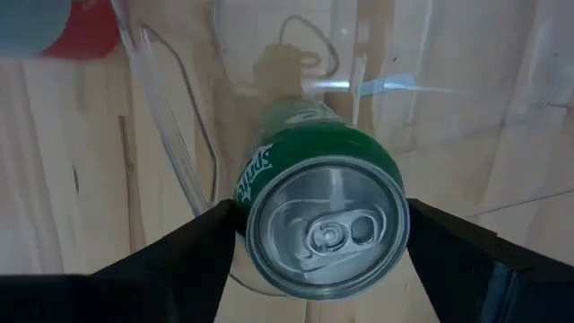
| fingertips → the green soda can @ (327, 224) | 0.012 metres |
